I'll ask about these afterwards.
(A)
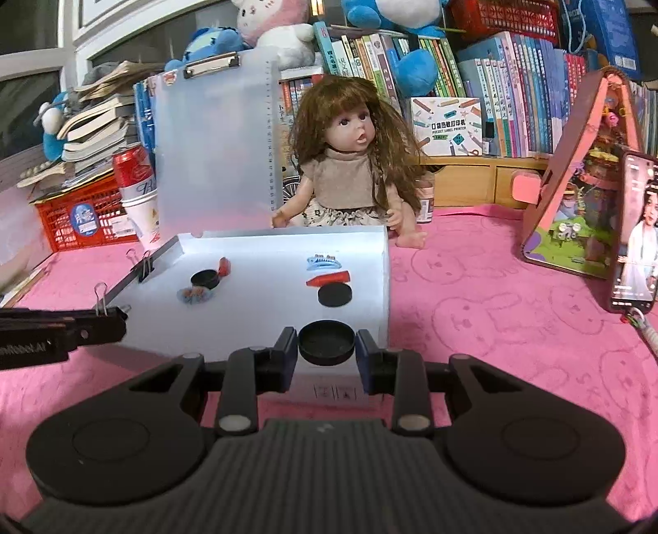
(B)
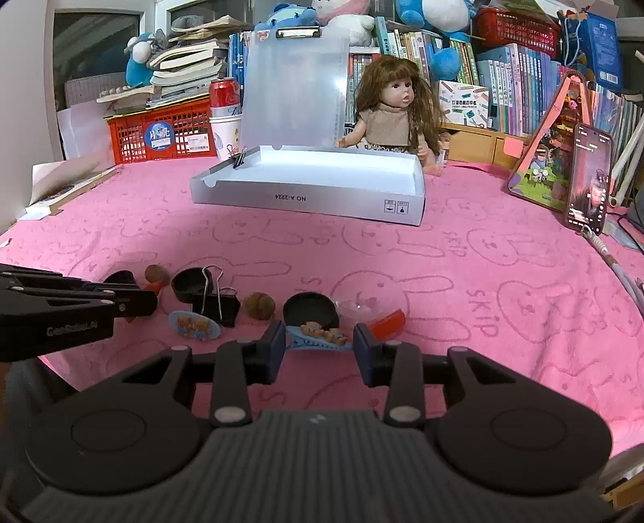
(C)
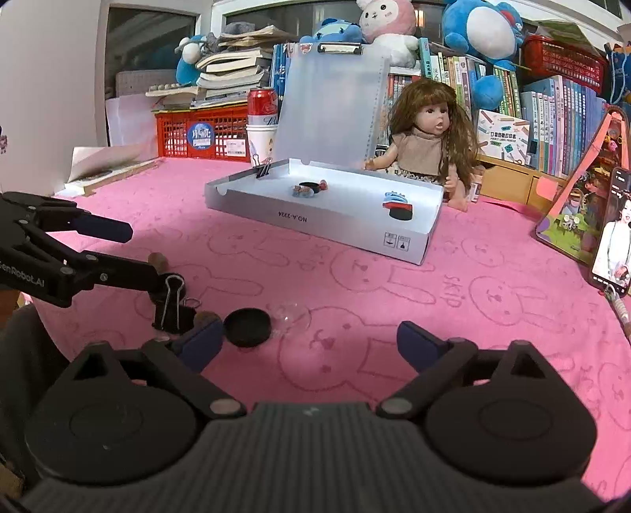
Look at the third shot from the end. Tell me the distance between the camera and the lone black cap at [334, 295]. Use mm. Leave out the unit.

297

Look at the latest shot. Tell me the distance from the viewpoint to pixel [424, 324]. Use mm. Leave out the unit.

212

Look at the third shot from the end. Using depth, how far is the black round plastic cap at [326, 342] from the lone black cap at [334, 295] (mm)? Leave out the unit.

139

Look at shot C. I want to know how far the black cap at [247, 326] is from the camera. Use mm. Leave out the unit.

194

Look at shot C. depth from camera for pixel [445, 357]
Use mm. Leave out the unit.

76

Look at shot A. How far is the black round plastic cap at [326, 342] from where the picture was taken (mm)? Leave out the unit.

158

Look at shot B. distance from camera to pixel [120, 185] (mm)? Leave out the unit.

505

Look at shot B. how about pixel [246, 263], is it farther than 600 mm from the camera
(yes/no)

no

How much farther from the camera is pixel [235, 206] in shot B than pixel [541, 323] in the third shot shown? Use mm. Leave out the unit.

163

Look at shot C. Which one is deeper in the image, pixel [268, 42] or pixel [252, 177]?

pixel [268, 42]

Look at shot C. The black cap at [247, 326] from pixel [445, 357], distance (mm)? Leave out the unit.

146

